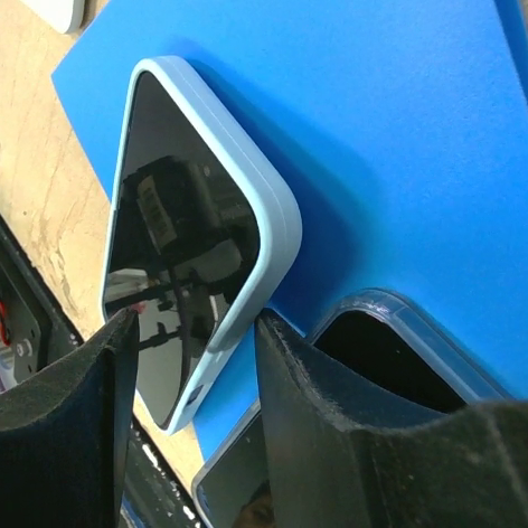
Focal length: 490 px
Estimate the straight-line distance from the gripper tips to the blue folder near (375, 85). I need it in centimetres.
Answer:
8.1 centimeters
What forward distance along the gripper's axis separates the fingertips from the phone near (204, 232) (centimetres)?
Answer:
1.2 centimeters
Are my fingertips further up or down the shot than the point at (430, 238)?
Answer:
Down
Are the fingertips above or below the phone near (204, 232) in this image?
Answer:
Below
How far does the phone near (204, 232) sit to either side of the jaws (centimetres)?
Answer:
Right 0.2 centimeters
